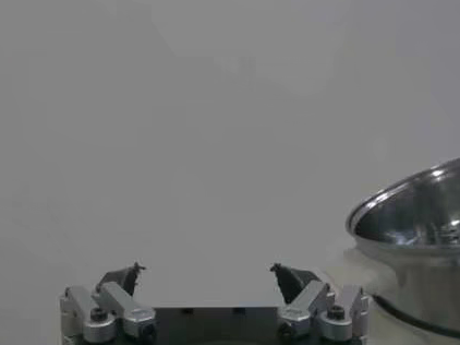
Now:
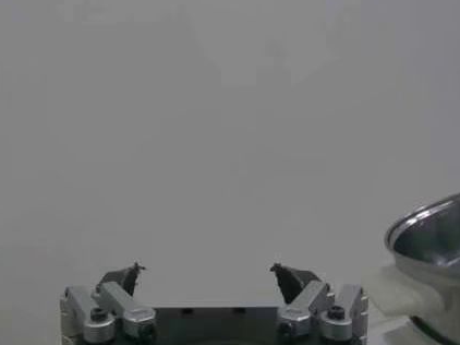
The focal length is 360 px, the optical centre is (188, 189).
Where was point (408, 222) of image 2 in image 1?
[368, 205]
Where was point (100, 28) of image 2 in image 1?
[59, 29]
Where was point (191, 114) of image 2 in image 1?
[156, 111]
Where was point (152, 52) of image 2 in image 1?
[113, 51]
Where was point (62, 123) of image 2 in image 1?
[26, 127]
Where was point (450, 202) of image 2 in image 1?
[406, 184]
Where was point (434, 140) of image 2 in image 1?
[393, 125]
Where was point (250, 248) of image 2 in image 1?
[223, 241]
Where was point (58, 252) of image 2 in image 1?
[30, 258]
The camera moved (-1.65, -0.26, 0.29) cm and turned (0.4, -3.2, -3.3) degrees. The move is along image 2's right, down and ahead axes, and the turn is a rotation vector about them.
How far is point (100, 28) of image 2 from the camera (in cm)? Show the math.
In image 1: (59, 29)
Lens distortion: small
Corrected for the turn = (59, 29) rotated by (-0.4, 3.2, 3.3) degrees = (91, 28)
Disparity in x = 91 - 100 = -9 px, too small to triangulate
Estimated depth ≈ 59.7 cm
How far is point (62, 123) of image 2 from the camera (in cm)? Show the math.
In image 1: (26, 127)
Lens distortion: small
Corrected for the turn = (26, 127) rotated by (-0.4, 3.2, 3.3) degrees = (53, 123)
Disparity in x = 53 - 62 = -9 px, too small to triangulate
Estimated depth ≈ 61.0 cm
